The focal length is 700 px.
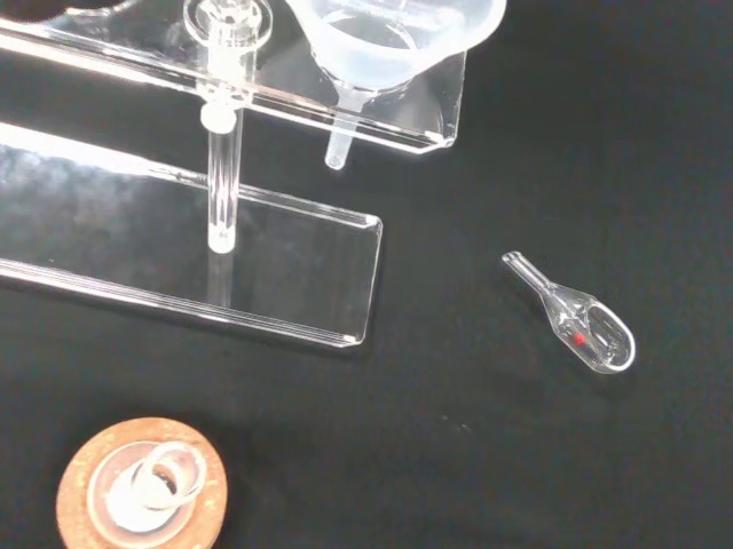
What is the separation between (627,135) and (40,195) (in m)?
0.442

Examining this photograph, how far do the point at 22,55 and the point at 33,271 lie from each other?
17.2 cm

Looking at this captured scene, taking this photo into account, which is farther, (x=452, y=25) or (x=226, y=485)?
(x=226, y=485)

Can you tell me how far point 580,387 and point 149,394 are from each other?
26.8cm

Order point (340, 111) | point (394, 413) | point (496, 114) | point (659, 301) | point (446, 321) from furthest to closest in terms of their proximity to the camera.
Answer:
point (496, 114) > point (659, 301) > point (446, 321) > point (394, 413) > point (340, 111)

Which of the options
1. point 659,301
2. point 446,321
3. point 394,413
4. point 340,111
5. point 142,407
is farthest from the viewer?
point 659,301

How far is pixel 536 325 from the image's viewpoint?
473 millimetres

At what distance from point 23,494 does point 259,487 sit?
11.9 centimetres

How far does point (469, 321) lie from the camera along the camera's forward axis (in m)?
0.463

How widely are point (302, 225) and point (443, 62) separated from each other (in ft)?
0.640

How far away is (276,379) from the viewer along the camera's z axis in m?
0.417

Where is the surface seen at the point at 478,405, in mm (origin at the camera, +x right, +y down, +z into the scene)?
(67, 81, 436)

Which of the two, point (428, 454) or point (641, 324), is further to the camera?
point (641, 324)

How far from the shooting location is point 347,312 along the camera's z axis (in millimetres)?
447

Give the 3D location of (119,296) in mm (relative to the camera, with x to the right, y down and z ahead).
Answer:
(-149, 13, 420)

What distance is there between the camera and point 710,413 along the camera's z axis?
1.540 ft

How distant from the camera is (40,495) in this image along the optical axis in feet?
1.185

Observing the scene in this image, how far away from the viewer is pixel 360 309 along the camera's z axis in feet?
1.475

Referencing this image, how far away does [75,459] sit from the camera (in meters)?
0.347

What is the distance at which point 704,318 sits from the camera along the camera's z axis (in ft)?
1.659

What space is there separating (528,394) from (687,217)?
214mm

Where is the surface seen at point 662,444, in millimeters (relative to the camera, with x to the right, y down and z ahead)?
(187, 108, 451)

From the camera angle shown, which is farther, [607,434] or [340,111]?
[607,434]
